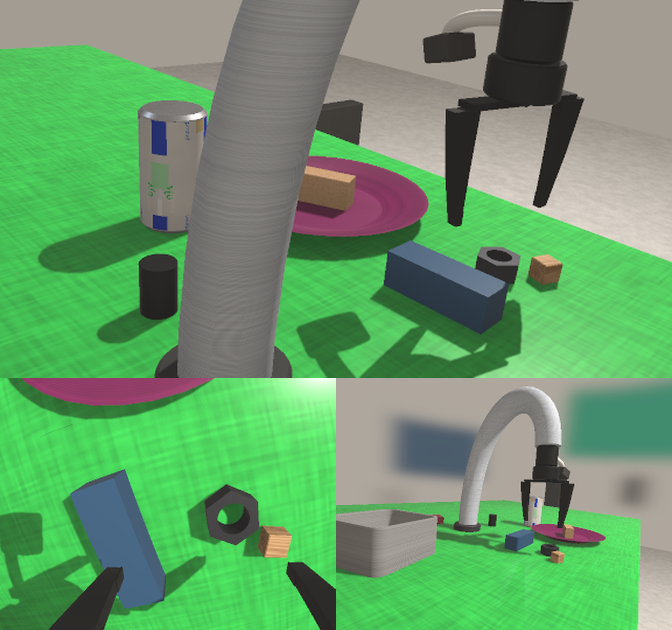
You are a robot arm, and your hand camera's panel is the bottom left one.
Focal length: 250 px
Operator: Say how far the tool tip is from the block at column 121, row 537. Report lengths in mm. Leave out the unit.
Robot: 67
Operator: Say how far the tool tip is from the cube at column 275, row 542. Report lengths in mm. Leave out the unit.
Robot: 80
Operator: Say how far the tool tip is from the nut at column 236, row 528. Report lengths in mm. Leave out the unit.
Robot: 68
